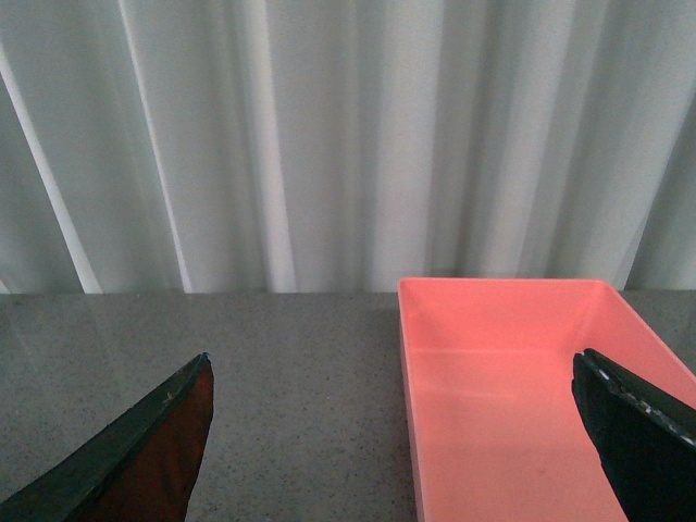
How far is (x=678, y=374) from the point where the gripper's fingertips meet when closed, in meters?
0.400

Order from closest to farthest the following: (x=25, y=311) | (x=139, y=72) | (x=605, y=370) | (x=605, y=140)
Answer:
(x=605, y=370), (x=139, y=72), (x=605, y=140), (x=25, y=311)

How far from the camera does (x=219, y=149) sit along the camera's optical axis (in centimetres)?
60.1

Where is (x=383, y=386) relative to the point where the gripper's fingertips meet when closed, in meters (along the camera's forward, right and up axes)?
(0.402, 0.033, -0.117)

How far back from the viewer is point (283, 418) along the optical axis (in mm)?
463

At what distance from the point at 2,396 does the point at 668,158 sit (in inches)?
34.11

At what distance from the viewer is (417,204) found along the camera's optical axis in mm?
613

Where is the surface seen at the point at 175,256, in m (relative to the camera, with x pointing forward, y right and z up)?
(0.667, -0.267, 0.016)

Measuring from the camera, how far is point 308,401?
482 millimetres

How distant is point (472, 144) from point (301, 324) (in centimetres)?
34.3

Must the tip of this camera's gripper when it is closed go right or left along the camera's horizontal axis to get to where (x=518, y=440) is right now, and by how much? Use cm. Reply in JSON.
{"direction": "right", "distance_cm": 16.2}

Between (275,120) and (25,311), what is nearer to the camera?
(275,120)

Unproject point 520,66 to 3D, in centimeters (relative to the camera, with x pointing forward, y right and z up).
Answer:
(50.5, 20.2, 23.5)

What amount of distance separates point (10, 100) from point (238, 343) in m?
0.419

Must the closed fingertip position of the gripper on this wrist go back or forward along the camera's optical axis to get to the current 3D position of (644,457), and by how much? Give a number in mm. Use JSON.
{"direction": "back", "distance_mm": 22}

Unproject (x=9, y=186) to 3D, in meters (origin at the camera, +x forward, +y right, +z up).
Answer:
(0.615, -0.487, 0.115)

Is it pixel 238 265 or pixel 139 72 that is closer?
pixel 139 72

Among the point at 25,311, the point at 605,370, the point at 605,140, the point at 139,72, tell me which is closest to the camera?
the point at 605,370

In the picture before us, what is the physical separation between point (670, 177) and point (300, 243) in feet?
1.756

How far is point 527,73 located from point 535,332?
12.29 inches

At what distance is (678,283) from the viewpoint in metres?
0.682

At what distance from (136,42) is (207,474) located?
0.469 meters

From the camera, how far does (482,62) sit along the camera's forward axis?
0.535 meters

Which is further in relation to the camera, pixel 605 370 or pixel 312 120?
pixel 312 120

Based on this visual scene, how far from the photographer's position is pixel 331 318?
0.623 m

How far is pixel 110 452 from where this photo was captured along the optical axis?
6.8cm

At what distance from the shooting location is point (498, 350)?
1.810ft
